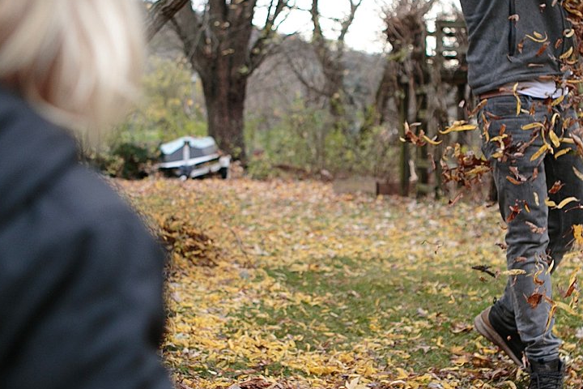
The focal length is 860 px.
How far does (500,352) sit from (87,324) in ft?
13.7

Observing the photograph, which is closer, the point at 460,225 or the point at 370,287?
the point at 370,287

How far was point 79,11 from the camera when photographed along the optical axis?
104 cm

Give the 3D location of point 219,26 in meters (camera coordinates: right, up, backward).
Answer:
(-1.50, 3.50, -17.99)

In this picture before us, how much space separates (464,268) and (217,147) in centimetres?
1106

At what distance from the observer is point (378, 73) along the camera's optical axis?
2071cm

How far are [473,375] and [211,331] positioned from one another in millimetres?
1664

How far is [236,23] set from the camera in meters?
18.2

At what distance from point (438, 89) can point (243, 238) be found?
15.9ft

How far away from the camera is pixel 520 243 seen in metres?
3.80

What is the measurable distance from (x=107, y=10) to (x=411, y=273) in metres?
6.59

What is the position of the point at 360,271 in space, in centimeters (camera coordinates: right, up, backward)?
(61, -68, -759)

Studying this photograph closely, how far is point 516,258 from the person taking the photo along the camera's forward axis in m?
3.80

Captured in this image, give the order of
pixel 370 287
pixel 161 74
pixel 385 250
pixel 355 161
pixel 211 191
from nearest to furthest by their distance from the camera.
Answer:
1. pixel 370 287
2. pixel 385 250
3. pixel 211 191
4. pixel 355 161
5. pixel 161 74

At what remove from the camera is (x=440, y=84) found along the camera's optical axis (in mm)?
12775

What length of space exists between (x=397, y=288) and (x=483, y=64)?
3340 millimetres

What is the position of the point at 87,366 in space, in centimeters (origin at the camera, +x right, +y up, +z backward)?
(-21, -18, -93)

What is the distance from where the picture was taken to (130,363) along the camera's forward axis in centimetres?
95

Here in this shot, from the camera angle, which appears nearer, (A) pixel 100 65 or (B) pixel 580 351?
(A) pixel 100 65

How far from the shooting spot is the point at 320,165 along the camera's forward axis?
668 inches

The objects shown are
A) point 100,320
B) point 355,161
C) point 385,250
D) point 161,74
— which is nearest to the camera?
point 100,320

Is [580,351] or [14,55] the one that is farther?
[580,351]

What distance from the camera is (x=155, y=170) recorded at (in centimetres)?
1628
